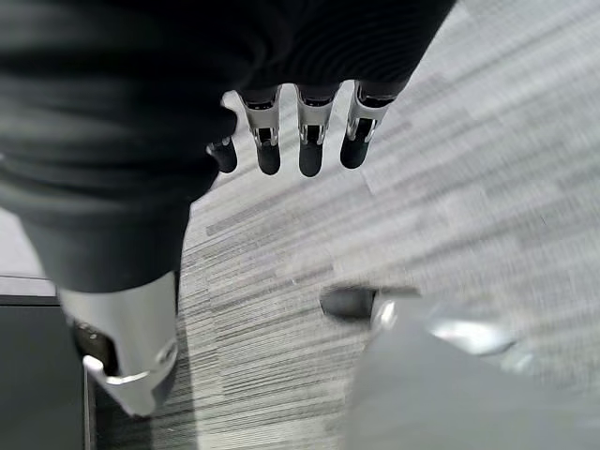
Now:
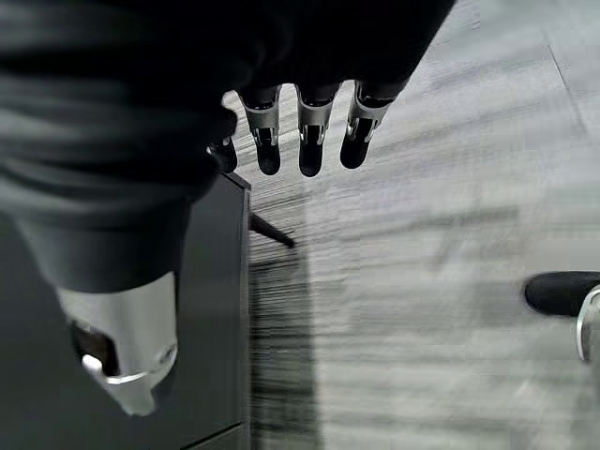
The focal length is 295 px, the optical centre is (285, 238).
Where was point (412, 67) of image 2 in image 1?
on the gripper
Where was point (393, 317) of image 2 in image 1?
[256, 379]
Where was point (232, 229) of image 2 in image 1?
hidden
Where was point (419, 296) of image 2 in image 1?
[274, 356]
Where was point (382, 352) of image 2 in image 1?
[252, 413]
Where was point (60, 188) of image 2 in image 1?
on the gripper
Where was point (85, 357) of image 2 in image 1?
on the gripper
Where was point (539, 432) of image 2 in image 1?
out of view
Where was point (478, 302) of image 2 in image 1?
[316, 354]
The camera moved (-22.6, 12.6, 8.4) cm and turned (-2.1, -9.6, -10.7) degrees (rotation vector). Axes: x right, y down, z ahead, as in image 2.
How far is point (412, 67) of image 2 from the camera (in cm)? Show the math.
Match in image 1: it moves with the camera, so can't triangulate
Estimated depth: about 8.8 cm
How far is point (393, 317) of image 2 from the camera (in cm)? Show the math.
Match in image 1: (256, 379)
Lens distortion: small
With the camera's turn undone = (256, 379) rotated by (2.1, 9.6, 10.7) degrees = (281, 362)
Disparity in x = 281 - 393 = -112 px
Pixels from centre = 281 - 285 = -4 px
Depth = (focal length * move right - pixels from centre * move ahead) / disparity = (295 * (-22.6) - (-4) * 8.4) / (-112) = (-6667 - (-33.6)) / (-112) = -6633.4 / (-112) = 59.2 cm
